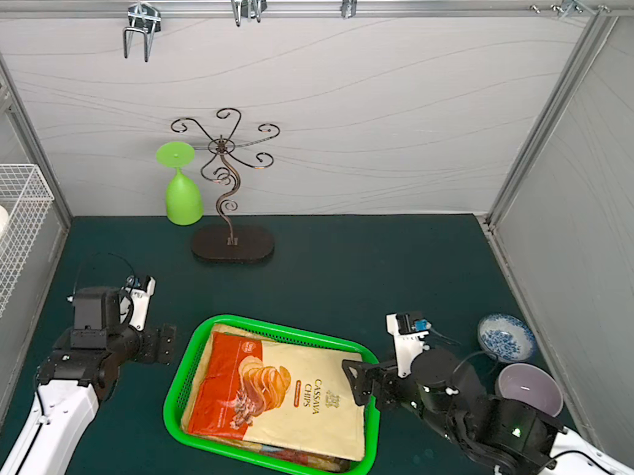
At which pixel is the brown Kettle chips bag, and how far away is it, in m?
(313, 461), 0.788 m
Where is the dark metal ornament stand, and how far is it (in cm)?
(213, 244), 117.1 cm
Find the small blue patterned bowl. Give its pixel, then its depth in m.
(507, 338), 0.993 m
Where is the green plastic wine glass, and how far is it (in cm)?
(185, 211), 98.8 cm
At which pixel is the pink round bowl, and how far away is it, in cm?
(531, 385), 90.6 cm
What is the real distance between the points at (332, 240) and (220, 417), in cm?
61.0
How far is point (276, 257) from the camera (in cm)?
118.6
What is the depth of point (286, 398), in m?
0.79
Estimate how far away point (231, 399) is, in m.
0.78
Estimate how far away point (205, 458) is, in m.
0.76
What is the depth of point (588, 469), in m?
0.49
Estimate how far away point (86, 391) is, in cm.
53.6
